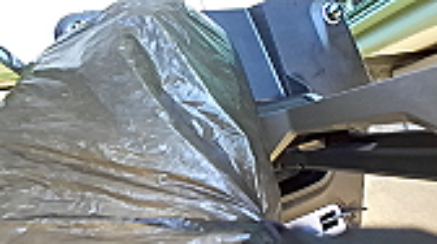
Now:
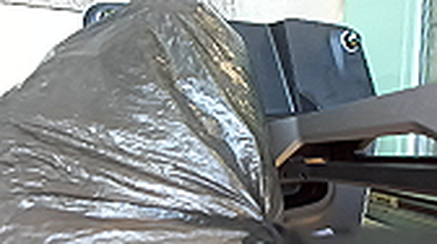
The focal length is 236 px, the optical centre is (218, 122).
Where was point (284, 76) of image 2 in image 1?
[271, 61]
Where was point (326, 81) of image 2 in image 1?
[312, 59]
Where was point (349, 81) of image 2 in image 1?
[336, 55]
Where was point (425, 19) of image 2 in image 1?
out of view
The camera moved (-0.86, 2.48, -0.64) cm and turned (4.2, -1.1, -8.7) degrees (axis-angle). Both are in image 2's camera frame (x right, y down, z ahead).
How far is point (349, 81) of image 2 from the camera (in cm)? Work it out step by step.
In image 1: (336, 55)
Lens distortion: small
With the camera's turn undone = (336, 55) rotated by (-4.2, 1.1, 8.7) degrees = (347, 91)
Disparity in y = 91 − 81 = 10 px
Pixels from centre = 91 − 122 = -31 px
Depth = (focal length × move down − pixels from centre × move ahead) ÷ disparity = (236 × 2.48 − (-31) × (-0.64)) ÷ 10 = (585.28 − 19.84) ÷ 10 = 565.44 ÷ 10 = 56.5 cm
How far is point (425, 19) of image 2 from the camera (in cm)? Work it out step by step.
In image 1: out of view, so can't triangulate
Depth by eye ≈ 74.2 cm
